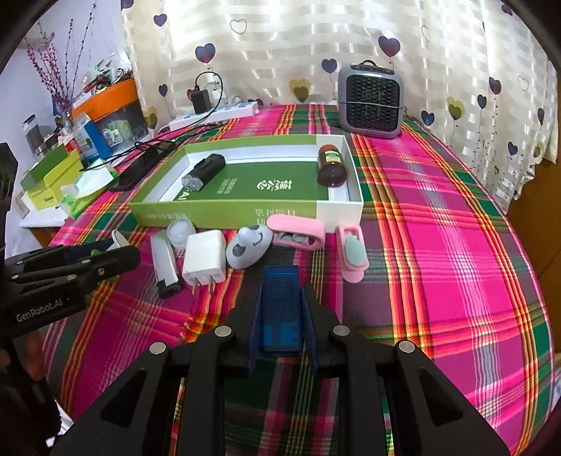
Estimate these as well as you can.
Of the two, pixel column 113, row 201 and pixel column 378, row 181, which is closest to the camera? pixel column 378, row 181
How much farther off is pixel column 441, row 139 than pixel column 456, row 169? approximately 25.3 cm
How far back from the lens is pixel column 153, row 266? approximately 17.8 cm
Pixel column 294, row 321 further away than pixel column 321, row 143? no
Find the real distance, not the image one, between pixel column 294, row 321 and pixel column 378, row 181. approximately 20.1 cm
